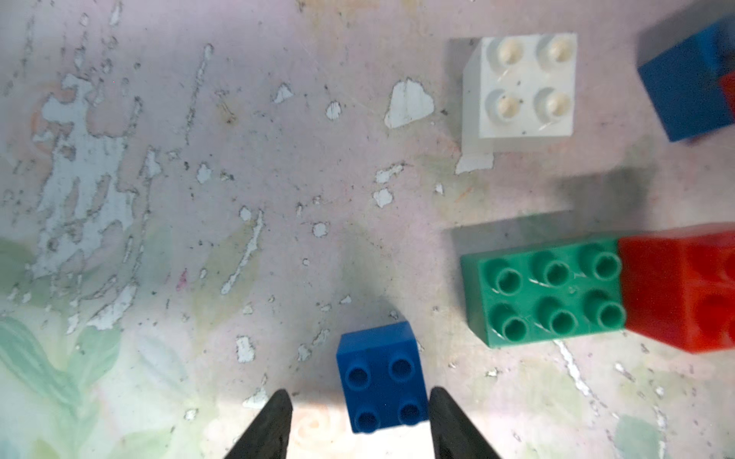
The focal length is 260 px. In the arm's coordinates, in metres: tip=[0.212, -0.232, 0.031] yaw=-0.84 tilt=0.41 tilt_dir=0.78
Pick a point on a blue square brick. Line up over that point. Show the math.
Blue square brick: pixel (380, 378)
Spot straight below the gripper: (360, 392)
Error right in the image ≈ 0.007 m
Error up in the image ≈ 0.005 m
Image right, in the arm's axes = (cos(yaw), sin(yaw)) = (cos(-0.84), sin(-0.84)) = (0.667, -0.745)
Image up, in the arm's axes = (-sin(yaw), cos(yaw)) = (0.745, 0.667)
Move = error right × image right + error up × image up = 0.007 × (0.667, -0.745) + 0.005 × (0.745, 0.667) = (0.008, -0.002) m
Target = tip + move = (0.212, -0.232) + (0.008, -0.002) = (0.220, -0.234) m
Distance to move = √(0.008² + (-0.002)²) = 0.008 m
Lined up already (within 0.02 m)? 0.008 < 0.02, so yes
